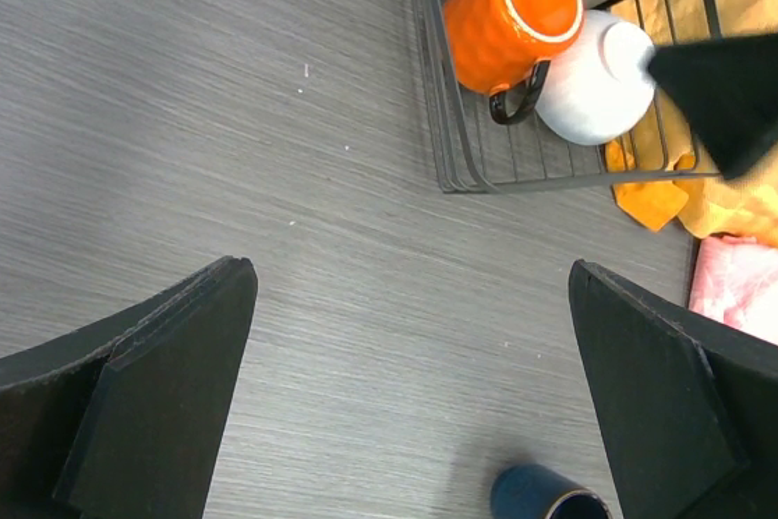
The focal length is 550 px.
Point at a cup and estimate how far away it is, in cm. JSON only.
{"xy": [536, 501], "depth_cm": 38.6}
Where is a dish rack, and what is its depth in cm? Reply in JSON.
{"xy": [526, 162], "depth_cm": 49.1}
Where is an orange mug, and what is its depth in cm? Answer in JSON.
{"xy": [516, 16], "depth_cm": 37.0}
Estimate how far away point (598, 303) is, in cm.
12.7
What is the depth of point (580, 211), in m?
0.51
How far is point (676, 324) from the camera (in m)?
0.10
